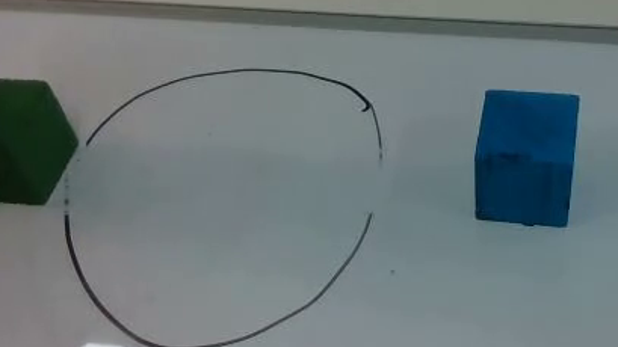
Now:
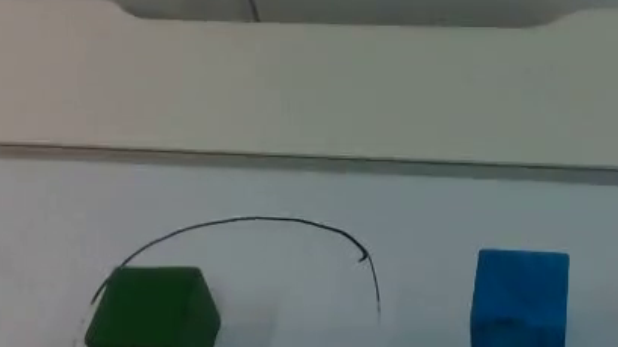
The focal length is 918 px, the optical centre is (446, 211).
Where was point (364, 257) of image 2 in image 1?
[367, 107]
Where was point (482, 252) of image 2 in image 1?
[488, 93]
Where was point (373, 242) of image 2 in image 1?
[377, 94]
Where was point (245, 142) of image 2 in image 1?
out of view
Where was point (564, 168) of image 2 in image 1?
[575, 27]
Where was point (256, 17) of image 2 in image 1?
out of view
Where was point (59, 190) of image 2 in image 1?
[53, 39]
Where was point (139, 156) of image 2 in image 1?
[136, 8]
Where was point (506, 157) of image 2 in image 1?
[516, 17]
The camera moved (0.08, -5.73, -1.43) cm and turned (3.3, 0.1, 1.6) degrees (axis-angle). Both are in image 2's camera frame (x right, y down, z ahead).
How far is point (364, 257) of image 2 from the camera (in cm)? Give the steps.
Same point in image 1: (367, 107)
Lens distortion: small
Without the rotation = (367, 107) rotated by (-3.3, -0.1, -1.6) degrees = (364, 162)
Disparity in y = 162 - 257 = -95 px
Pixels from centre = 162 - 211 = -49 px
Depth = (focal length * move down - pixels from centre * move ahead) / disparity = (918 * (-5.73) - (-49) * (-1.43)) / (-95) = (-5260.14 - 70.07) / (-95) = -5330.21 / (-95) = 56.1 cm
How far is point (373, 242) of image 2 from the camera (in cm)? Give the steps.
Same point in image 1: (377, 94)
Lens distortion: small
Without the rotation = (377, 94) rotated by (-3.3, -0.1, -1.6) degrees = (373, 149)
Disparity in y = 149 - 242 = -93 px
Pixels from centre = 149 - 211 = -62 px
Depth = (focal length * move down - pixels from centre * move ahead) / disparity = (918 * (-5.73) - (-62) * (-1.43)) / (-93) = (-5260.14 - 88.66) / (-93) = -5348.8 / (-93) = 57.5 cm
